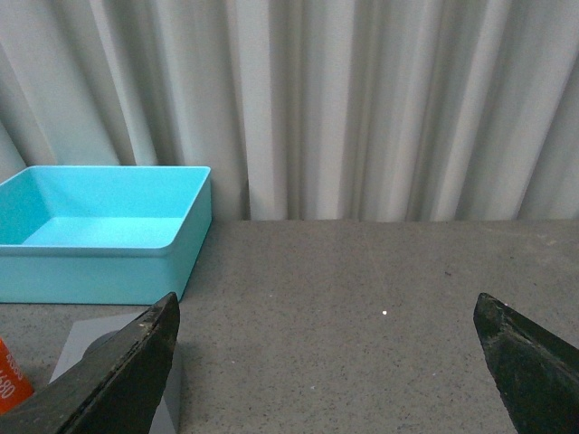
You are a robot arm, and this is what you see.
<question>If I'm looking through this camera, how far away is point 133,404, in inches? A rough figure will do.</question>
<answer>3</answer>
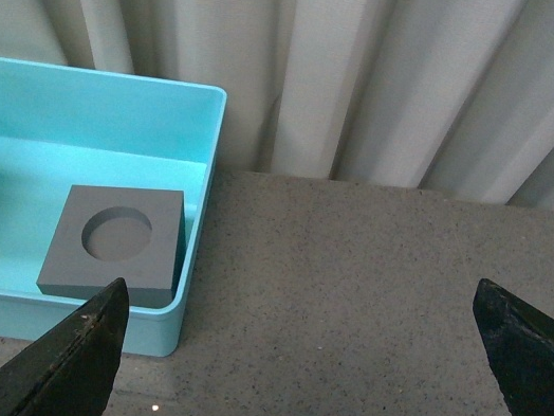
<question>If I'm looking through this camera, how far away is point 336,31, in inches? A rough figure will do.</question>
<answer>14</answer>
